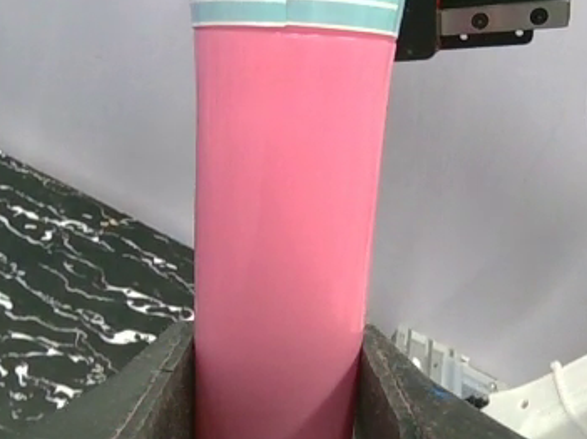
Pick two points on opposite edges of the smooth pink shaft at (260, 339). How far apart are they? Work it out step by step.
True size ~ 3.1 cm
Edge pixels: (196, 339), (360, 339)
Size in pixels = 360 - 196 = 164 px
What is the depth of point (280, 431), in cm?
12.0
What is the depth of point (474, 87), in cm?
64.2
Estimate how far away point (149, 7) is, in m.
0.677
